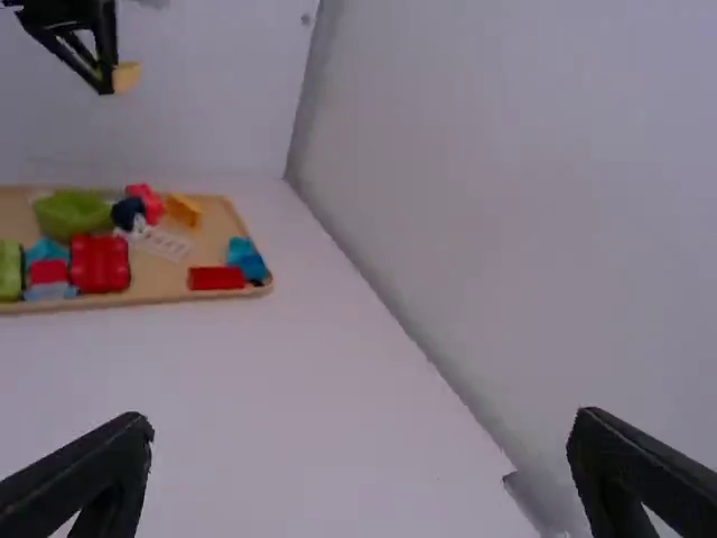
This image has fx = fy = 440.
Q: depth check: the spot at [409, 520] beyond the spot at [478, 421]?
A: no
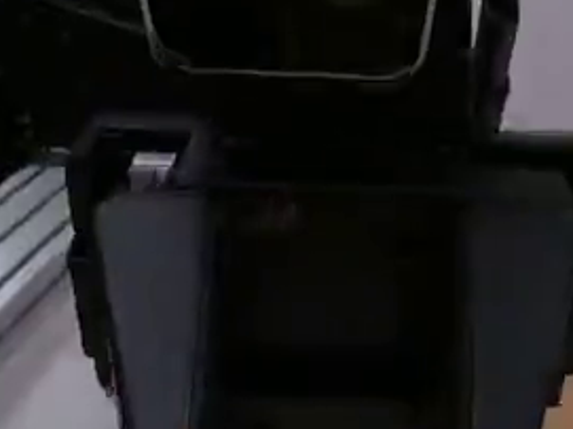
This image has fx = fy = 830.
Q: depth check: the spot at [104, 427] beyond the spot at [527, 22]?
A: no
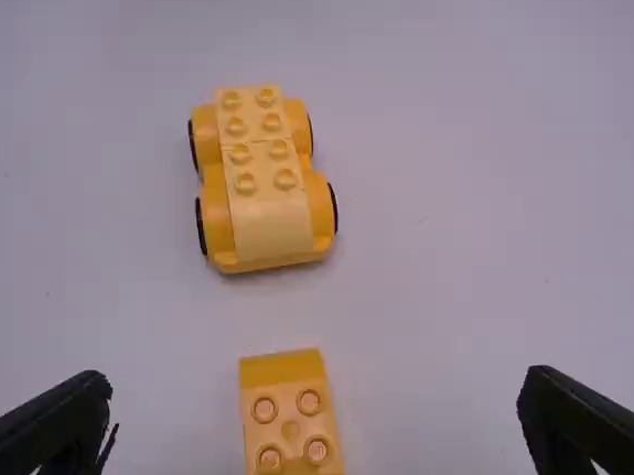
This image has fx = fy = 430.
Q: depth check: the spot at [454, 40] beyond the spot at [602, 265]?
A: yes
